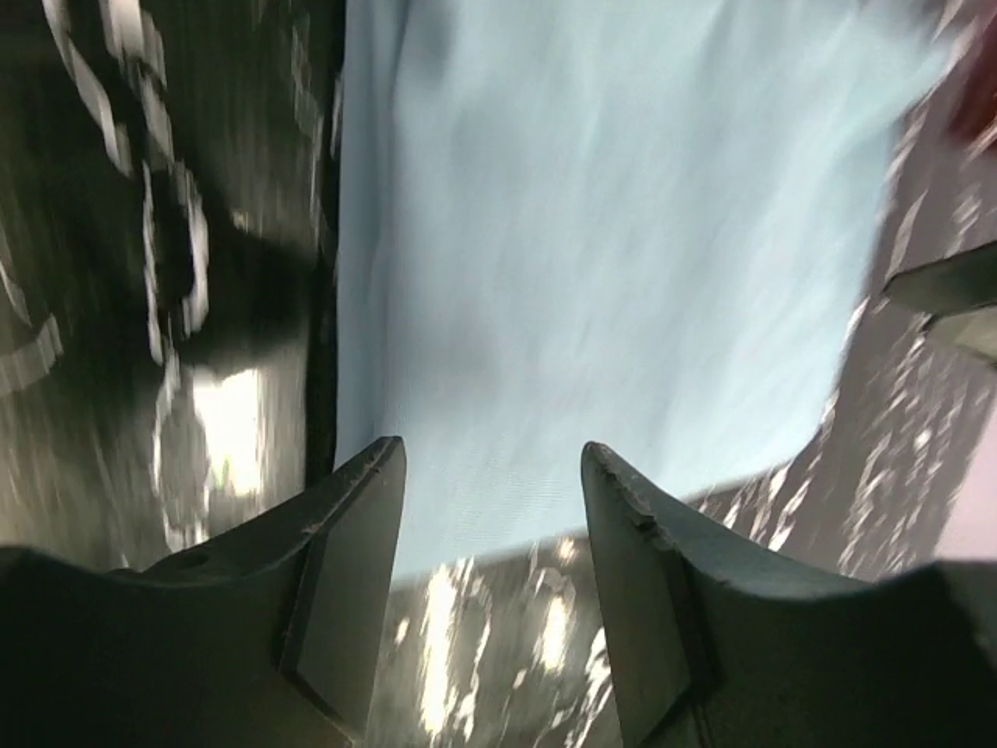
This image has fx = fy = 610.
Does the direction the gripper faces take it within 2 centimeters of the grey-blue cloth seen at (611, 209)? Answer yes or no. No.
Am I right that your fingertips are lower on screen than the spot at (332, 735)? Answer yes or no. No.
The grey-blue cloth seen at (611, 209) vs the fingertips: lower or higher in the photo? Higher.
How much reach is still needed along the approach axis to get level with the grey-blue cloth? Approx. 8.5 centimeters.
